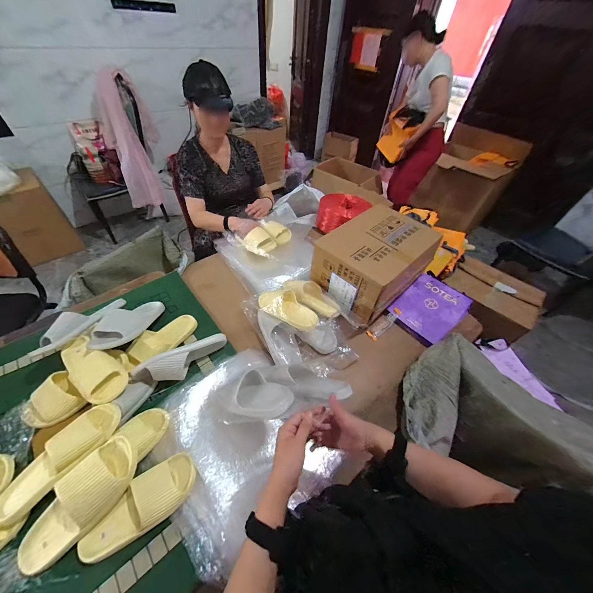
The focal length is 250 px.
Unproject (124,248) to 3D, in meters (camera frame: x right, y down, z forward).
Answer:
(-0.731, -0.202, 1.055)

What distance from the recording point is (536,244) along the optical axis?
164.8cm

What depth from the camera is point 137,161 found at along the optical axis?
1.713 meters

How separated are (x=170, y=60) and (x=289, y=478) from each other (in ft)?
8.506

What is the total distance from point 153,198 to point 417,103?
1.878m

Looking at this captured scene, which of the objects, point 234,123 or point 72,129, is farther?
point 234,123

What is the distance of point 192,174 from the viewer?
1074 mm

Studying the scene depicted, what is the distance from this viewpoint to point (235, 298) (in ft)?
3.045

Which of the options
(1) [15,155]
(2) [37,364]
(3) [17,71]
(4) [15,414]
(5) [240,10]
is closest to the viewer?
(4) [15,414]

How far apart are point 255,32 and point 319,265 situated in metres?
2.125

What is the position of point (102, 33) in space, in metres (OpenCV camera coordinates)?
(-1.186, -1.602, 1.519)

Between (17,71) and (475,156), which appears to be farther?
(475,156)

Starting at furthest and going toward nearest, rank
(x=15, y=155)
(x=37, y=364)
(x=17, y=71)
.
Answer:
(x=15, y=155) → (x=17, y=71) → (x=37, y=364)

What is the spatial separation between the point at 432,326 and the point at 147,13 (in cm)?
247.7

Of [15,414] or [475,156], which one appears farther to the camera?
[475,156]

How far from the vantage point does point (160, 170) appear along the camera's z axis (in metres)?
2.068

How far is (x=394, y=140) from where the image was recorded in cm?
157.9

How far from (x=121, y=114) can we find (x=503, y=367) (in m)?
2.422

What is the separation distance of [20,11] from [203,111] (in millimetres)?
1375

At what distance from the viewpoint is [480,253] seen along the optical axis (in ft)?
6.858

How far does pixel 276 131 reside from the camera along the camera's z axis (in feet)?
7.164

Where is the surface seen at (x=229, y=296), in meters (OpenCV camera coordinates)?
(-0.251, 0.002, 0.932)

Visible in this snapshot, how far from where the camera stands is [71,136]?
1.631 m
